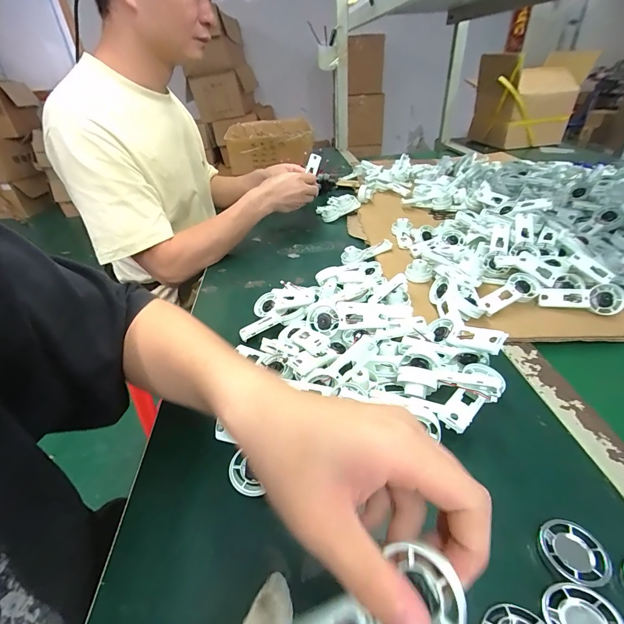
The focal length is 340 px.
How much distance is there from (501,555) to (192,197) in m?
0.757

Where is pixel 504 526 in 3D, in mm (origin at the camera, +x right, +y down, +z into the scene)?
(145, 161, 258)

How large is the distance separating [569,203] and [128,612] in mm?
747

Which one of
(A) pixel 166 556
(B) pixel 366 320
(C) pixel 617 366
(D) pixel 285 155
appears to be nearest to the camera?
(A) pixel 166 556

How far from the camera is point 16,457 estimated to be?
0.815 feet

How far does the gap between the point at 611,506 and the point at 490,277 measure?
1.053ft

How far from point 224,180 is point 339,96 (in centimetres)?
92.8

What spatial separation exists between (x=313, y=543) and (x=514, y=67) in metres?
1.386

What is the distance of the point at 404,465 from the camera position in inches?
6.11

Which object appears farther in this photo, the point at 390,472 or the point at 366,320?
the point at 366,320

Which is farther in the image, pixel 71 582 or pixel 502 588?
pixel 71 582

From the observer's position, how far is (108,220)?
1.810ft

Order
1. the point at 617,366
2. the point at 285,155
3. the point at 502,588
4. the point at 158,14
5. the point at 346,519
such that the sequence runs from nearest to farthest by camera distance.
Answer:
1. the point at 346,519
2. the point at 502,588
3. the point at 617,366
4. the point at 158,14
5. the point at 285,155

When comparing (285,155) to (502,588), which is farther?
(285,155)

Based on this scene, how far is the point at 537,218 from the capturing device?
539 mm

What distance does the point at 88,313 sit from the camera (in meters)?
0.283

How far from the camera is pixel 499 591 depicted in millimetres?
230

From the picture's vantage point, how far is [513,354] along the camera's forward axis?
0.406m

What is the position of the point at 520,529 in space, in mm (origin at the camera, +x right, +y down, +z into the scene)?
(155, 162, 254)

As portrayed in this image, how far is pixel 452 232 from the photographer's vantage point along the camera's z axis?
0.613m

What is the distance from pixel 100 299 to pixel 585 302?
557mm

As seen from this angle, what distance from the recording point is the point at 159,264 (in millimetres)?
611

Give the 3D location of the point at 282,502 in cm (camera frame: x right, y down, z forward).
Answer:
(-1.4, 9.1, 16.4)
